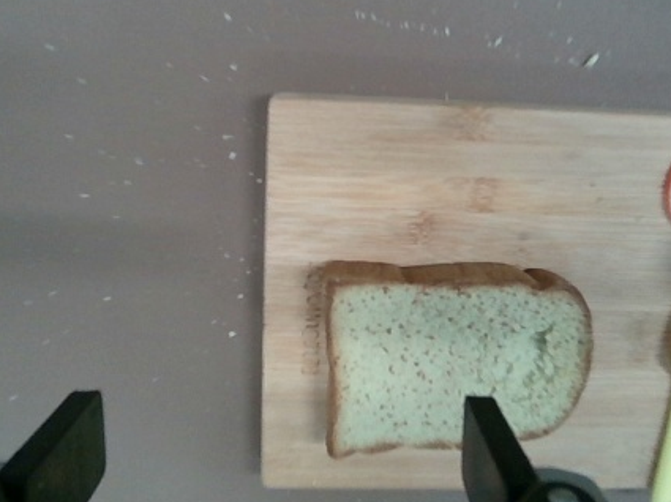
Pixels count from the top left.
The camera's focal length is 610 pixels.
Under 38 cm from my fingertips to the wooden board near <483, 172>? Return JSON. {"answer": true}
